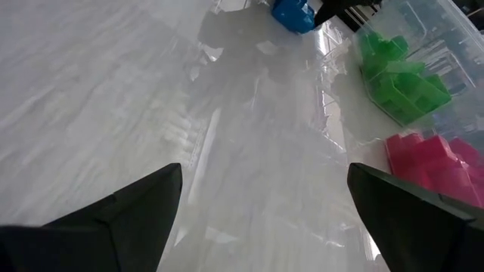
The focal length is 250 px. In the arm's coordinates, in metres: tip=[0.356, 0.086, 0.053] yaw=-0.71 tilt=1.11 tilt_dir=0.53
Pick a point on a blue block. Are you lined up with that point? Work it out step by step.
Blue block: pixel (293, 13)
Spot straight below the gripper: (206, 214)
Gap right in the picture ≈ 0.089 m
Gap up in the picture ≈ 0.290 m
Picture right, in the arm's axes = (cos(yaw), sin(yaw)) = (cos(-0.71), sin(-0.71)) = (0.758, -0.652)
Picture up, in the arm's axes = (-sin(yaw), cos(yaw)) = (0.652, 0.758)
Move = gap right × picture right + gap up × picture up = 0.089 × (0.758, -0.652) + 0.290 × (0.652, 0.758) = (0.257, 0.162) m
Goal = tip + move = (0.356, 0.086) + (0.257, 0.162) = (0.613, 0.248) m
Distance to move = √(0.257² + 0.162²) = 0.304 m
Lined up (within 0.02 m)? 0.304 ≥ 0.02, so no
